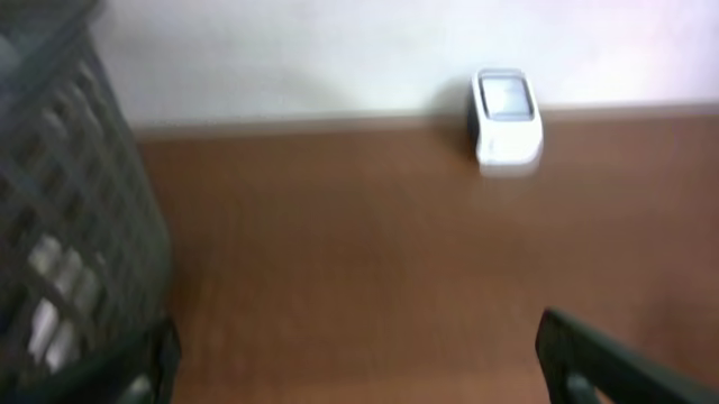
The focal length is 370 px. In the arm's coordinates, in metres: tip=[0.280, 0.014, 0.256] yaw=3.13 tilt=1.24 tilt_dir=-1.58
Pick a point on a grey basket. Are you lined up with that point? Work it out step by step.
Grey basket: pixel (83, 231)
Spot straight below the gripper: below the image
Gap right in the image: about -0.184 m
Gap up in the image: about 0.112 m
Image right, in the arm's axes = (cos(yaw), sin(yaw)) = (cos(3.13), sin(3.13)) = (-1.000, 0.012)
Image up, in the arm's axes = (-sin(yaw), cos(yaw)) = (-0.012, -1.000)
Move = gap right * image right + gap up * image up = -0.184 * (-1.000, 0.012) + 0.112 * (-0.012, -1.000) = (0.183, -0.114) m
New position = tip + move = (0.280, 0.014) + (0.183, -0.114) = (0.463, -0.100) m
Length of the move = sqrt(0.183^2 + (-0.114)^2) = 0.216 m
Lined up (within 0.02 m)? 0.216 >= 0.02, so no
